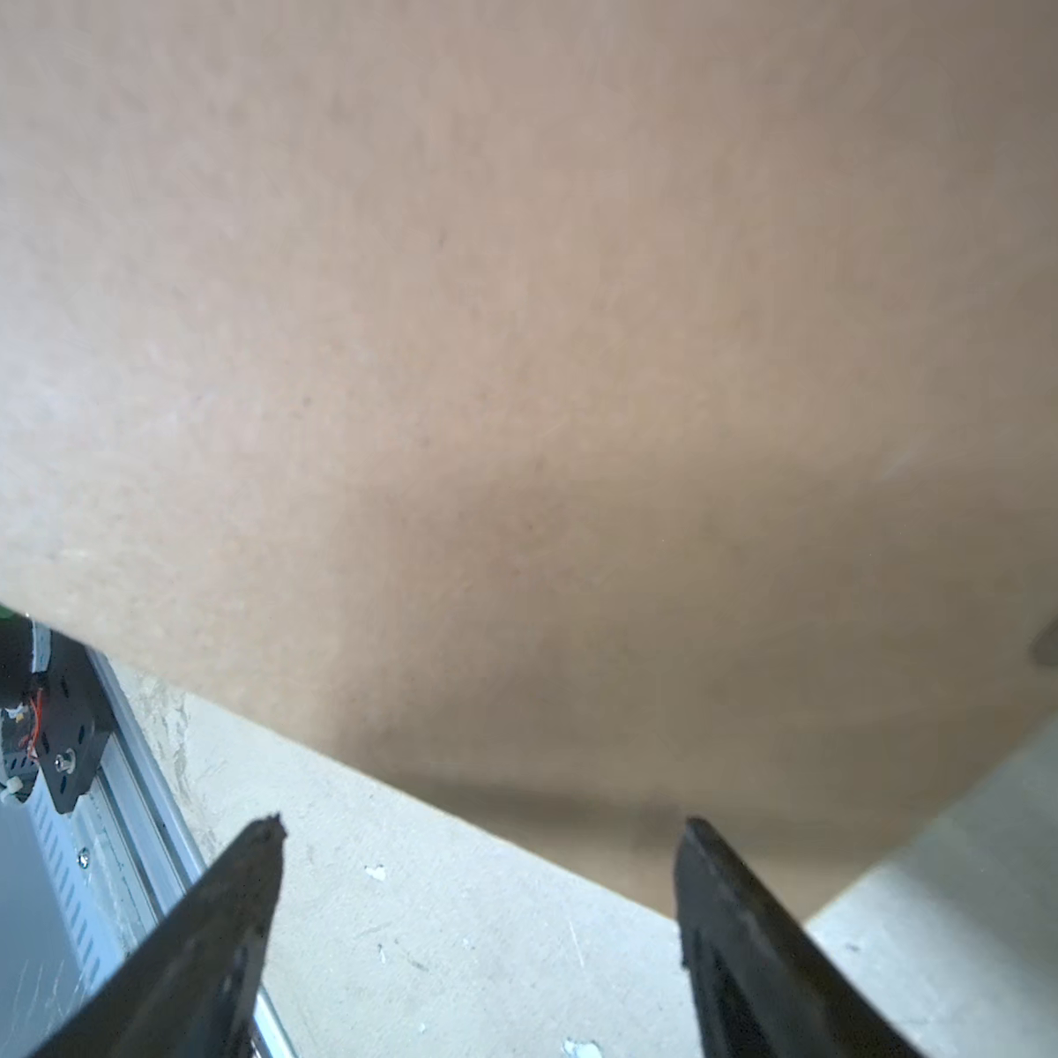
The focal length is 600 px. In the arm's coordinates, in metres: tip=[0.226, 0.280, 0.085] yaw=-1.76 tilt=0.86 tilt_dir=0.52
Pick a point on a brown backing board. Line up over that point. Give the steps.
Brown backing board: at (289, 413)
Spot straight below the gripper: (502, 843)
Offset right in the image ≈ 0.003 m
Offset up in the image ≈ 0.059 m
Image right, in the arm's axes = (cos(yaw), sin(yaw)) = (cos(-1.76), sin(-1.76)) = (-0.188, -0.982)
Image up, in the arm's axes = (-sin(yaw), cos(yaw)) = (0.982, -0.188)
Move = offset right × image right + offset up × image up = 0.003 × (-0.188, -0.982) + 0.059 × (0.982, -0.188) = (0.057, -0.014) m
New position = tip + move = (0.226, 0.280) + (0.057, -0.014) = (0.283, 0.266) m
Length of the move = √(0.057² + (-0.014)²) = 0.059 m
Lined up to begin with (within 0.02 m)? 0.059 ≥ 0.02, so no
